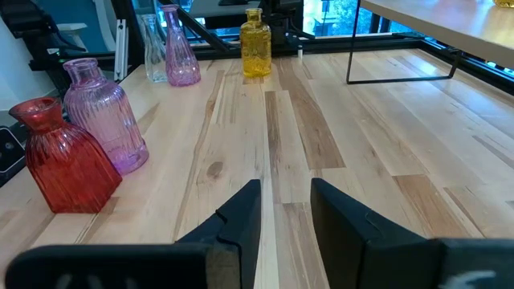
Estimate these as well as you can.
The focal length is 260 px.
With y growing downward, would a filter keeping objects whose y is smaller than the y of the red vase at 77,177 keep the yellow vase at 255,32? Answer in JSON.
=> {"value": "yes"}
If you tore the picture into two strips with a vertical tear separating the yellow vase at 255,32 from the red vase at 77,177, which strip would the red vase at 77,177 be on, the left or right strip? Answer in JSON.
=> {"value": "left"}
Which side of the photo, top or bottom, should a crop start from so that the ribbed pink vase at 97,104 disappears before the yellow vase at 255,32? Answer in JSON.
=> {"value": "bottom"}
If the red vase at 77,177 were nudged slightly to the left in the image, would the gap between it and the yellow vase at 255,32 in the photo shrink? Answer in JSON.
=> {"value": "no"}
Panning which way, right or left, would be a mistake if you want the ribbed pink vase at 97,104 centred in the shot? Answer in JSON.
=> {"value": "right"}
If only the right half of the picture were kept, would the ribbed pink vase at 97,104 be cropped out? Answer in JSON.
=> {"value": "yes"}
